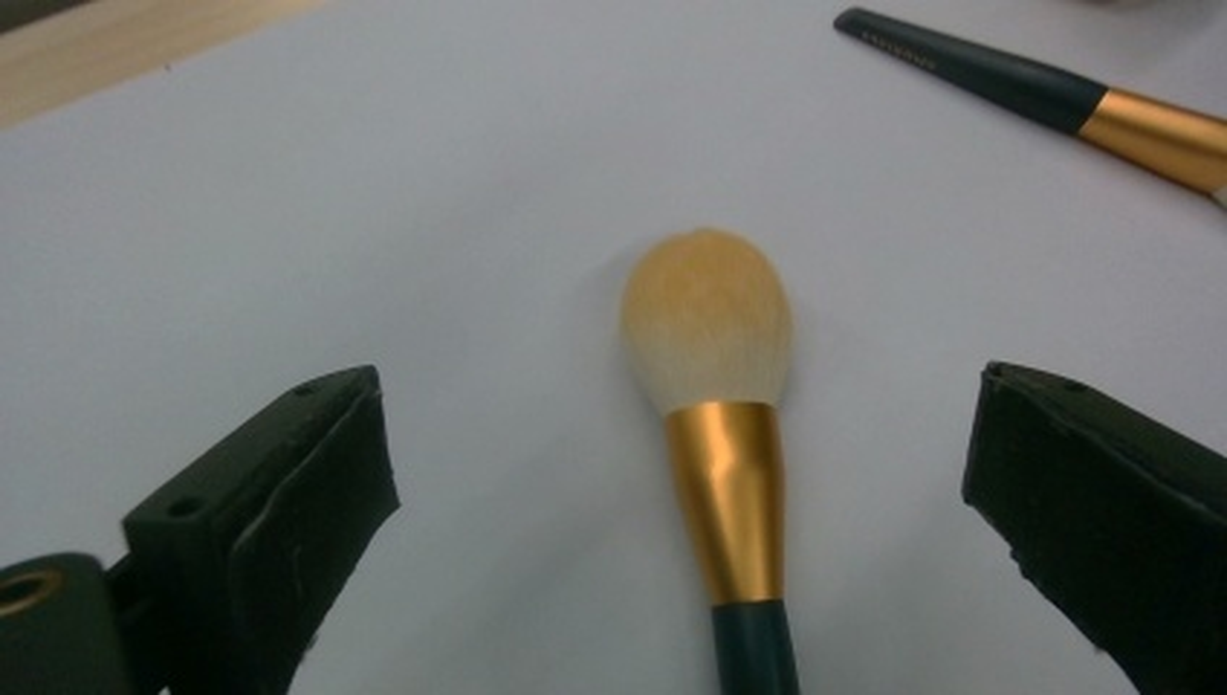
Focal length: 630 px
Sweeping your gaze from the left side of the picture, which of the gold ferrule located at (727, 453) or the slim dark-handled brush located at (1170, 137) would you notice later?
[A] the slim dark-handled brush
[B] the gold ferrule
A
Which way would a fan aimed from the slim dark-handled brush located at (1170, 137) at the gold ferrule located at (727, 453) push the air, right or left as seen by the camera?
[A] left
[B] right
A
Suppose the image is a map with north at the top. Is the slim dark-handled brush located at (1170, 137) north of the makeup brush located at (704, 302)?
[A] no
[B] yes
B
